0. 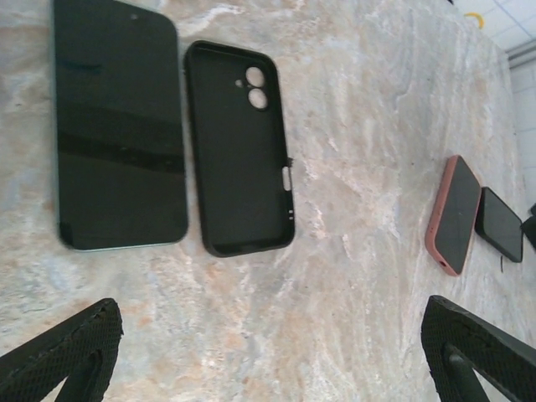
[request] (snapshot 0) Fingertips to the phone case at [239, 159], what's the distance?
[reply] ~158 mm
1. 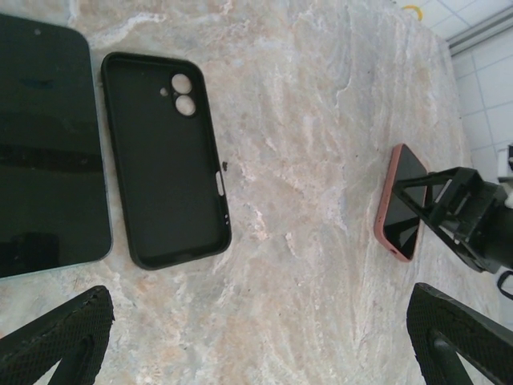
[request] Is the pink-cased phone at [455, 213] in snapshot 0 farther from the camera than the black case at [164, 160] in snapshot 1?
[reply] Yes
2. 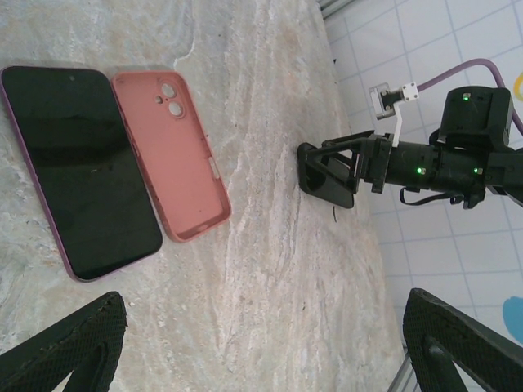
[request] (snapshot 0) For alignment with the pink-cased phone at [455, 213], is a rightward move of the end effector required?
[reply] Yes
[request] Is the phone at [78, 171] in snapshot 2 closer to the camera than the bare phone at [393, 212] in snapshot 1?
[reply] Yes
